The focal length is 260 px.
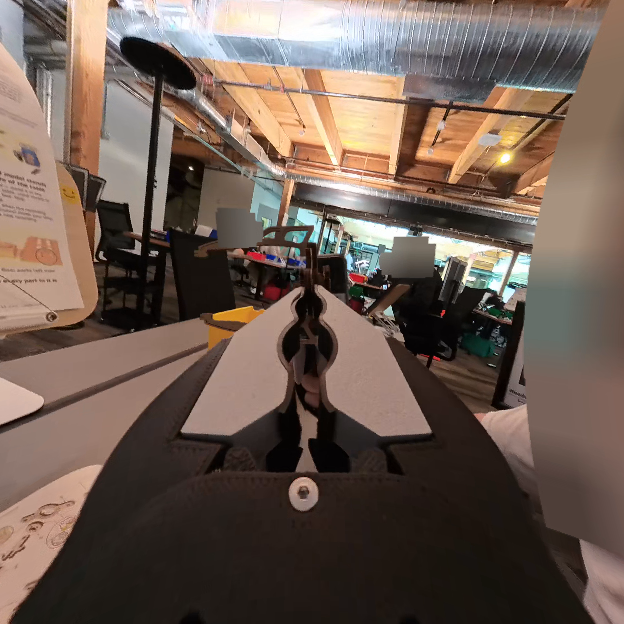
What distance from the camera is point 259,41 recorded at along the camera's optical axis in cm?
219.8

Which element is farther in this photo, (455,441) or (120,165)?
(120,165)

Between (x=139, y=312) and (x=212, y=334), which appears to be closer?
(x=212, y=334)

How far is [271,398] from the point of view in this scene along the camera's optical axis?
0.241 feet

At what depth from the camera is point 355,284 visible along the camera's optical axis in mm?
4260

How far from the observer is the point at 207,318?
0.488 meters

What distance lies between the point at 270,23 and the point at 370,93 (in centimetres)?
229.4

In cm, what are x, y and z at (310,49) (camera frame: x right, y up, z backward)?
(-1.2, 215.6, -214.8)

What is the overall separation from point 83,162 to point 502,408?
340.7 cm

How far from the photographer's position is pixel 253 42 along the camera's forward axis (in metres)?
2.228

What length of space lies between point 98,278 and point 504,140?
21.237 ft

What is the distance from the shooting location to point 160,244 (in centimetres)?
231.1

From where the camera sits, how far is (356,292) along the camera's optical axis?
2764 millimetres

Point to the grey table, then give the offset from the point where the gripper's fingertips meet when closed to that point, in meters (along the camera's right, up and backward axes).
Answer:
(84, 371), offset (-0.403, -0.120, -0.312)

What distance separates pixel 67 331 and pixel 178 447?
9.012 feet

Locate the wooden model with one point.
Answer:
(309, 266)

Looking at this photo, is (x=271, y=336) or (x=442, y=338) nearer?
(x=271, y=336)

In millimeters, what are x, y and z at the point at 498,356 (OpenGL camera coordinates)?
(3269, -772, -4591)

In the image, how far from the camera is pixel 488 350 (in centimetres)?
440.6
